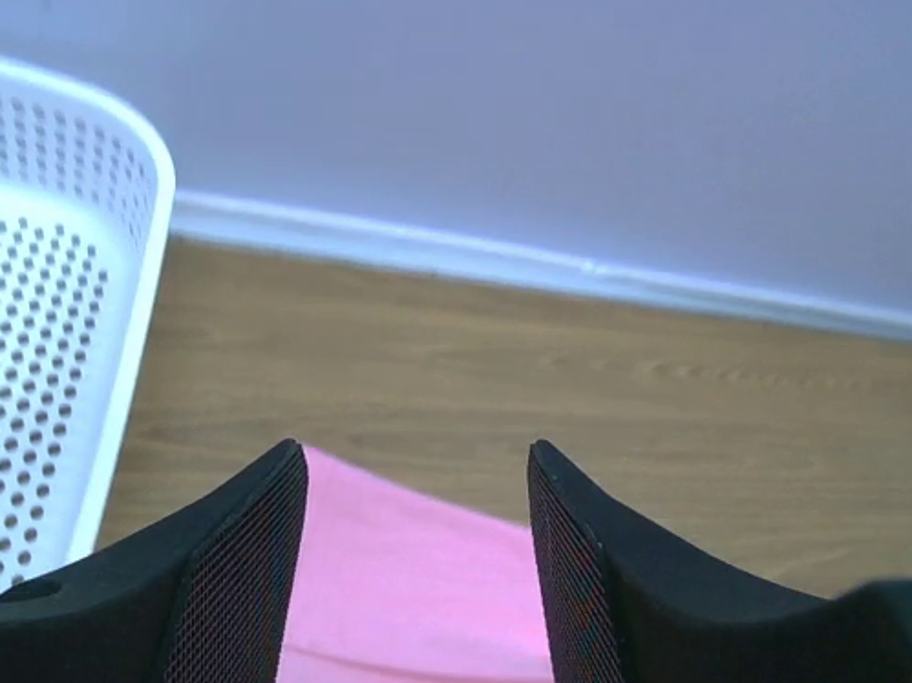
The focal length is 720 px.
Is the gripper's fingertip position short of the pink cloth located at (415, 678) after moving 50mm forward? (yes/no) no
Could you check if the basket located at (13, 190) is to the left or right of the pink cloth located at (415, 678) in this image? left
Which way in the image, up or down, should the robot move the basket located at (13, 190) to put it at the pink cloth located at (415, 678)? down
